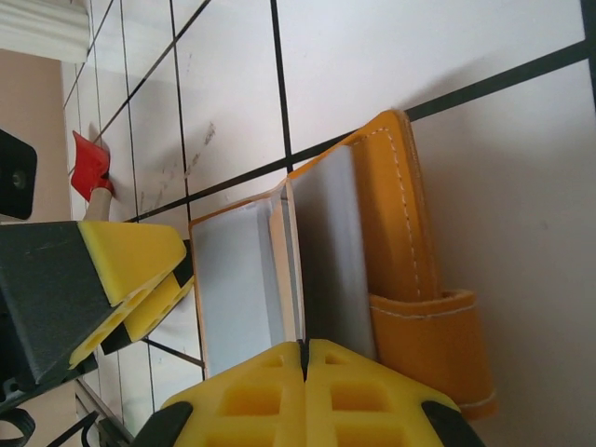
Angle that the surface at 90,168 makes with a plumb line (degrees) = 82
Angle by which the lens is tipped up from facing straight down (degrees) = 50
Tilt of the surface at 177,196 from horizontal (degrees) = 0
